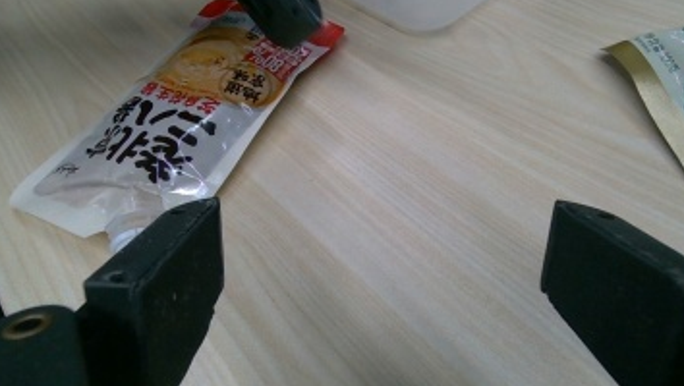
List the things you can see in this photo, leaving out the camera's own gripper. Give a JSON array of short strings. ["white and red spouted pouch with Chinese writing", "partly visible pale packet", "partly visible translucent white item", "dark object over the end of the pouch", "light wood-grain surface"]
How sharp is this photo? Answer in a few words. Slightly soft and grainy
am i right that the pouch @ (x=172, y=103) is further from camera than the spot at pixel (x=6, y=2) nope
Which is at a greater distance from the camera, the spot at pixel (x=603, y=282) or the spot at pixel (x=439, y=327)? The spot at pixel (x=439, y=327), by depth.
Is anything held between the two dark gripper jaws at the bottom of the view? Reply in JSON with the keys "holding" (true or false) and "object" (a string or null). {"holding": false, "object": null}
